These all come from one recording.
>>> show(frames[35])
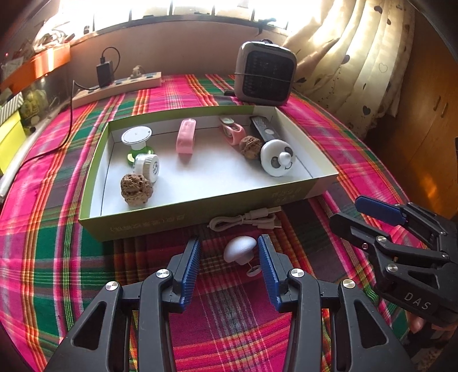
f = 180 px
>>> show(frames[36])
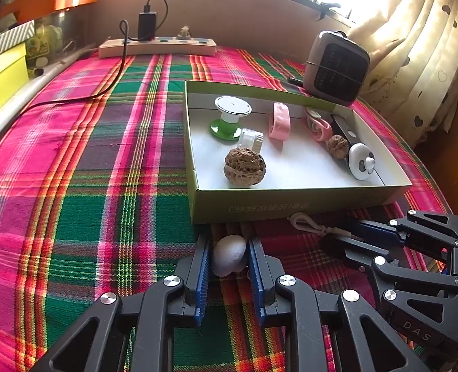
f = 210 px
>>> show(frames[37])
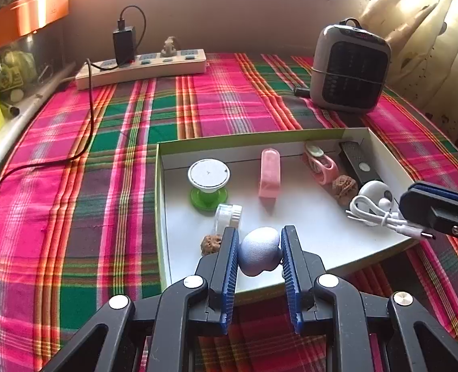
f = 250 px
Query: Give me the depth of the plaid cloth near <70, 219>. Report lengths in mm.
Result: roughly 201 mm
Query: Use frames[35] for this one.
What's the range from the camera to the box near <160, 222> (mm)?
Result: roughly 120 mm
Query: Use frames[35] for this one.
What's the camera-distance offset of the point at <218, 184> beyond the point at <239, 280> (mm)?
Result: roughly 54 mm
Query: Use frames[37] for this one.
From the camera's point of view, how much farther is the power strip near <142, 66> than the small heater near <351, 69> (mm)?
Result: roughly 95 mm
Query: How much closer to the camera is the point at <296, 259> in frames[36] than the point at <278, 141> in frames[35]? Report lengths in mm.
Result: 55 mm
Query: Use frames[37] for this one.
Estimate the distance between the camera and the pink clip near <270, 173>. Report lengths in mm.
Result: roughly 215 mm
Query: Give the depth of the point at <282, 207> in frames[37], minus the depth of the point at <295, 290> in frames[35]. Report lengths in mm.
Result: 150 mm
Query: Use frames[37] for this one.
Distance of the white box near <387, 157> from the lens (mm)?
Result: roughly 229 mm
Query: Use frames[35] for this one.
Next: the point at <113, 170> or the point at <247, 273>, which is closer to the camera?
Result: the point at <247, 273>
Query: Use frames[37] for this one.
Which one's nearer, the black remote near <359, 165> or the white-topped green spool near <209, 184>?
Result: the white-topped green spool
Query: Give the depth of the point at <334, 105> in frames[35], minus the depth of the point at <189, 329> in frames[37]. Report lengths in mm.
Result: 534 mm
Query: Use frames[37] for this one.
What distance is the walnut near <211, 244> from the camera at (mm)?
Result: roughly 162 mm
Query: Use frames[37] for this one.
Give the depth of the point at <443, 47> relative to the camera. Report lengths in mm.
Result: roughly 446 mm
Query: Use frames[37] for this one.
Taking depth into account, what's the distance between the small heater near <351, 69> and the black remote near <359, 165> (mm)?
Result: roughly 160 mm
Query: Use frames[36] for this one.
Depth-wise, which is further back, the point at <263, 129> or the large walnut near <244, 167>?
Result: the point at <263, 129>
